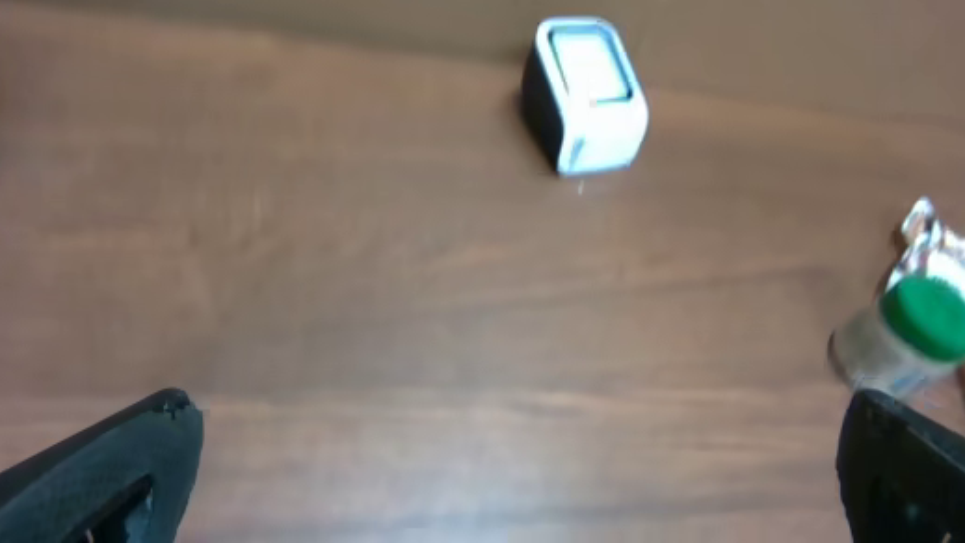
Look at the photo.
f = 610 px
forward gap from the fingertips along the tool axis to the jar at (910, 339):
10.6 inches.
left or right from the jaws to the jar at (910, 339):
Right.
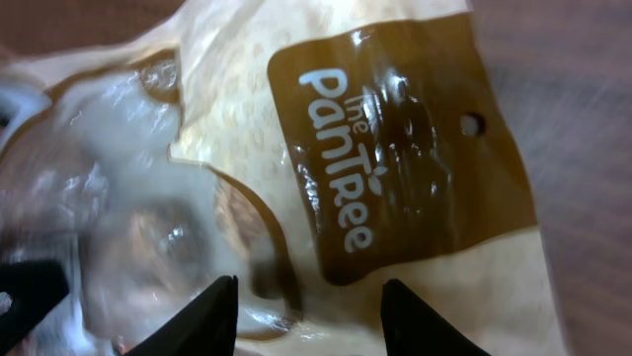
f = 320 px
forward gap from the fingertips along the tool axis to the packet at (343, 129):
1.3 inches.
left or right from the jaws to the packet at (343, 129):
Right.
